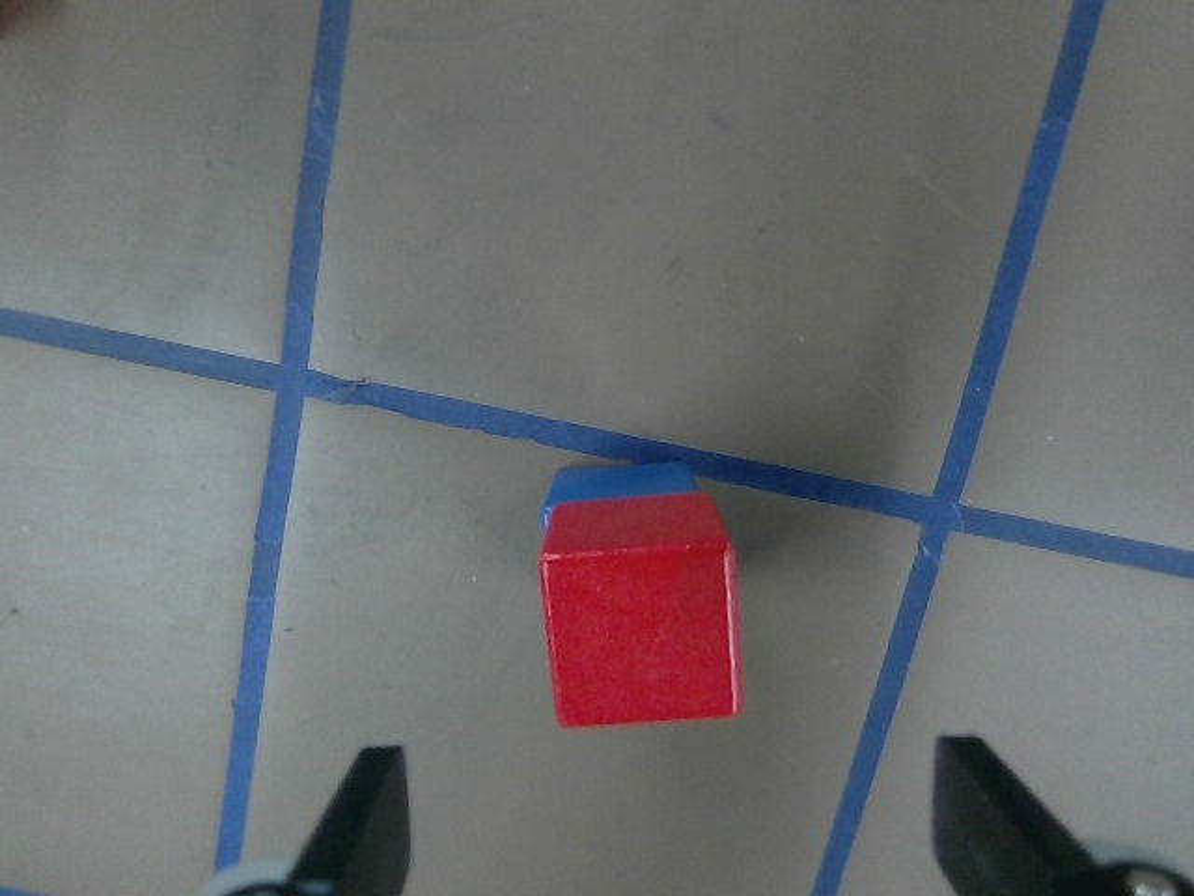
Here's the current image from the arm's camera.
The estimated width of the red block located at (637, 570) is 4.9 centimeters.
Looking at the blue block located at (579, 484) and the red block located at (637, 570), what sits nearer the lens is the red block.
